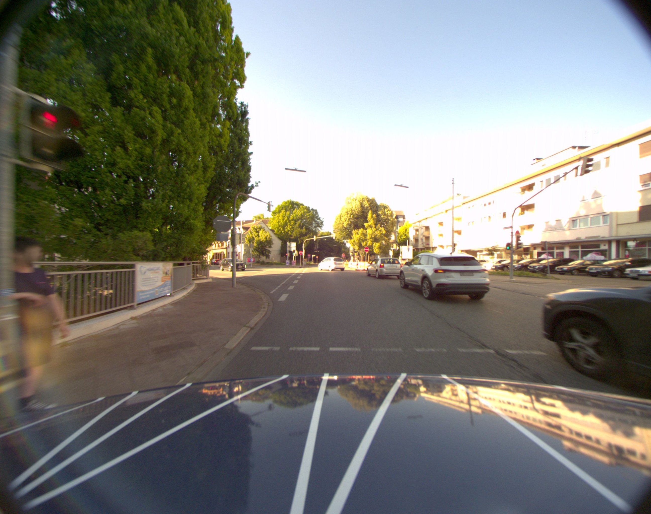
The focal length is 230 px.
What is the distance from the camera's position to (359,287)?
41.8 feet

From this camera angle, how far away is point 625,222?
20.9 meters

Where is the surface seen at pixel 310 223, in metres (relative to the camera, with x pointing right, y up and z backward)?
(-5.63, 12.17, -77.61)

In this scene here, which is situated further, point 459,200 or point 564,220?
point 459,200

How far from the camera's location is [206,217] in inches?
521

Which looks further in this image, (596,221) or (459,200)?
(459,200)

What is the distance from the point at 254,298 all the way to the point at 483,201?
43.7 m

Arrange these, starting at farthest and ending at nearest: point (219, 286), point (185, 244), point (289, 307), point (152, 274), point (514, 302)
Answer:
point (219, 286) → point (185, 244) → point (514, 302) → point (289, 307) → point (152, 274)

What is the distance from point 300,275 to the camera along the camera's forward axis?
2124cm

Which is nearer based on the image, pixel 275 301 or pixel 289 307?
pixel 289 307

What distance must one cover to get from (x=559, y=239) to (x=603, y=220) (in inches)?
147

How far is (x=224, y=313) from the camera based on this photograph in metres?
6.63

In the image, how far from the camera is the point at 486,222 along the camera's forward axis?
129ft

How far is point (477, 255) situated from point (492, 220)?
8.85m

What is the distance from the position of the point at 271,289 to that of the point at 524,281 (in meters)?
19.1

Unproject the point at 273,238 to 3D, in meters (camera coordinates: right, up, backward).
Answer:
(-14.57, 5.84, -62.52)

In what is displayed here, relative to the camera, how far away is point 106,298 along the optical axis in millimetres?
4818

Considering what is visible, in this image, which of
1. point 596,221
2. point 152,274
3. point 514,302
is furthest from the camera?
point 596,221

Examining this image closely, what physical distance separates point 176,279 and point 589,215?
3650cm

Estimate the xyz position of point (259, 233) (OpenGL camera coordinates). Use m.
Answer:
(-16.68, 6.55, -56.96)

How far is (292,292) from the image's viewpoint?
1095cm

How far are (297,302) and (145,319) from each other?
4465mm

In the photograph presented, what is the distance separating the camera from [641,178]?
19840 mm
